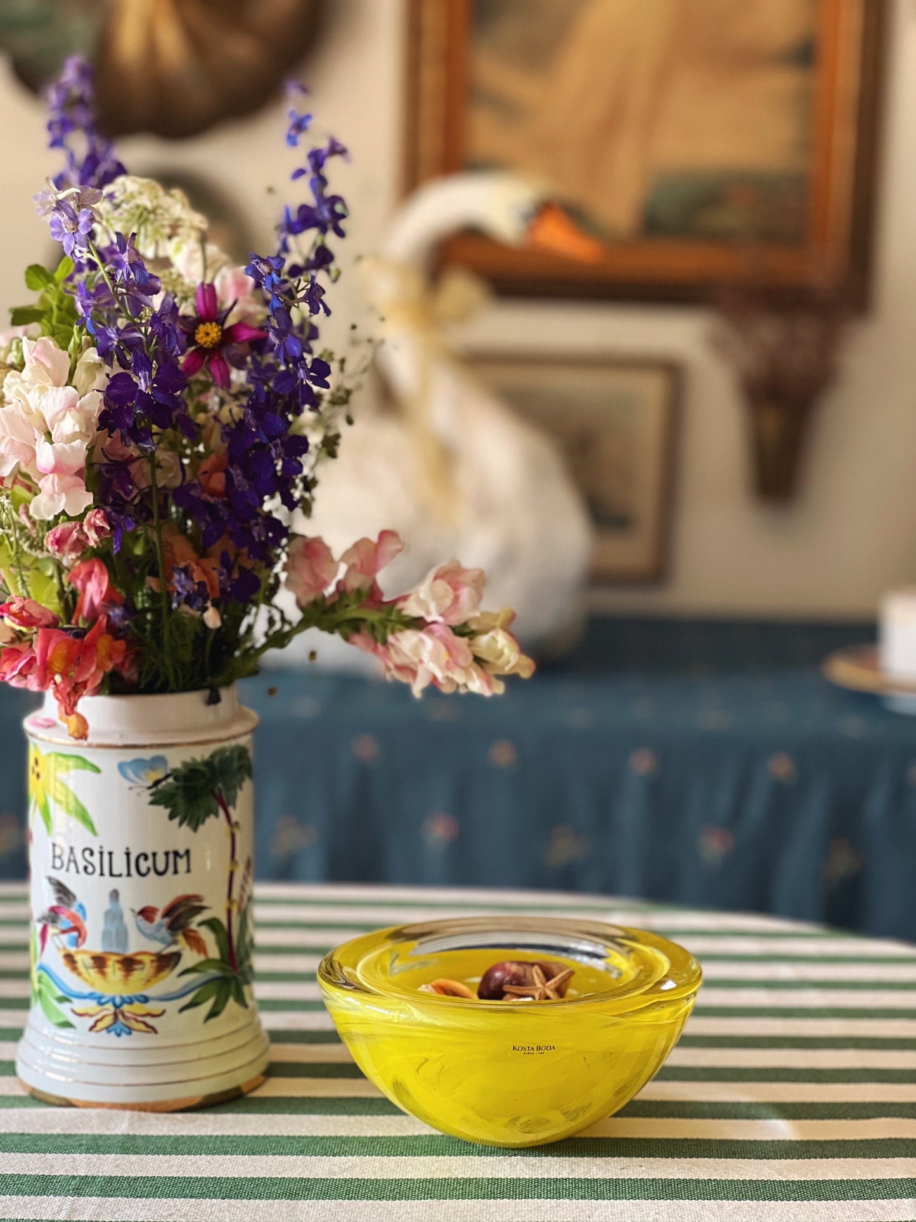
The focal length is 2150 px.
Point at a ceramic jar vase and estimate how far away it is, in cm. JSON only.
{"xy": [141, 905], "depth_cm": 104.3}
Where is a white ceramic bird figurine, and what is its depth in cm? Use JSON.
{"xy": [454, 433], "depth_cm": 235.6}
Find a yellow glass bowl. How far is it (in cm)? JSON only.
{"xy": [508, 1037], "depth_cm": 96.7}
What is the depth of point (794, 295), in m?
2.741
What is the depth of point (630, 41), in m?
2.711
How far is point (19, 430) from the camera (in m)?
0.965
